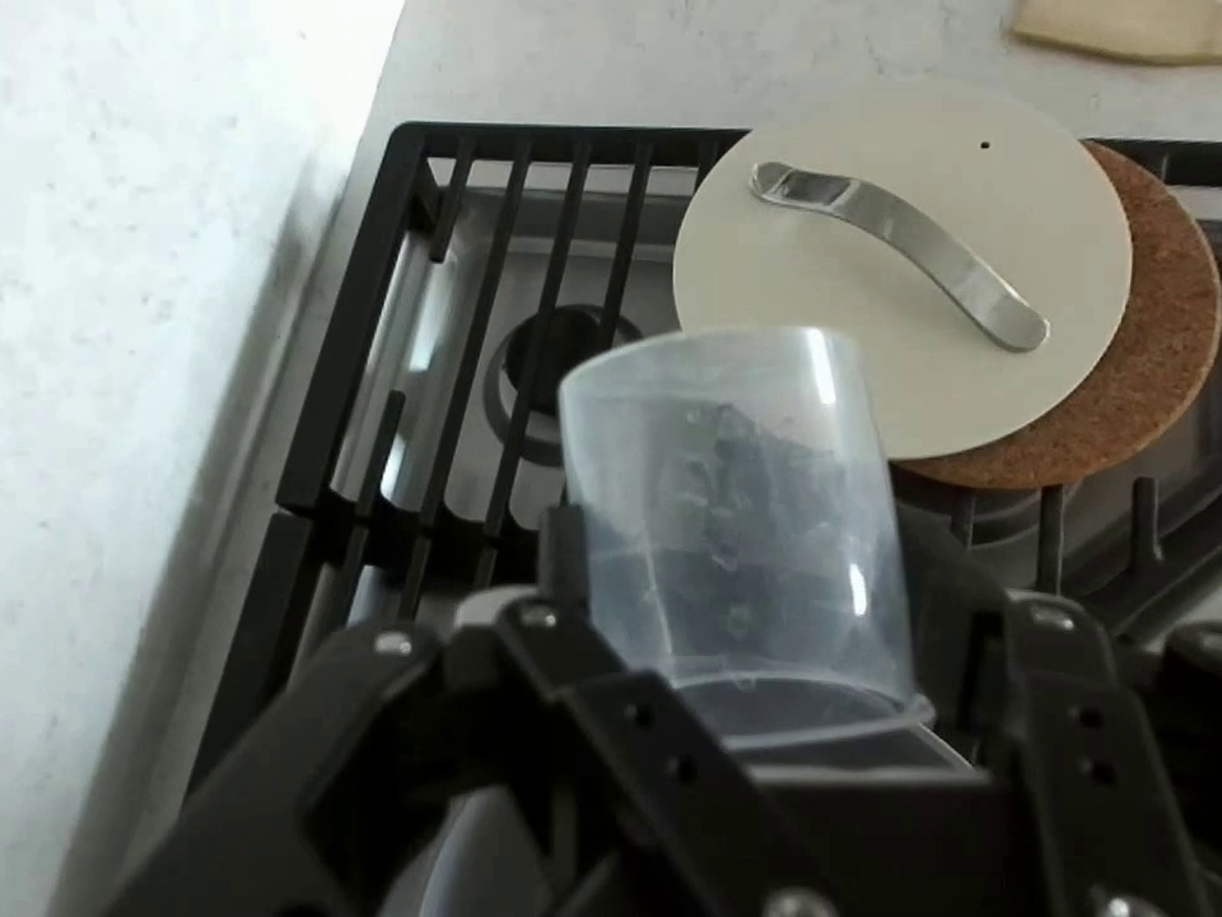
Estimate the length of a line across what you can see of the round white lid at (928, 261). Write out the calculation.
Real size ~ 19.7 cm
Endpoints: (740, 142), (1093, 366)
Size in pixels = sqrt((1093 - 740)**2 + (366 - 142)**2) = 418 px
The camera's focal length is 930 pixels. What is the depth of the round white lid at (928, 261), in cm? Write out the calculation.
Depth = focal length * real size / size in pixels = 930 * 19.7 / 418 = 43.8 cm
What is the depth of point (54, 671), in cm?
43.7
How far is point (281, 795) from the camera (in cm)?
9.0
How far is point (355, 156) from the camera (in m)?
0.618
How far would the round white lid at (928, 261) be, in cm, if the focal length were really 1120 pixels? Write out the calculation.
Depth = focal length * real size / size in pixels = 1120 * 19.7 / 418 = 52.8 cm
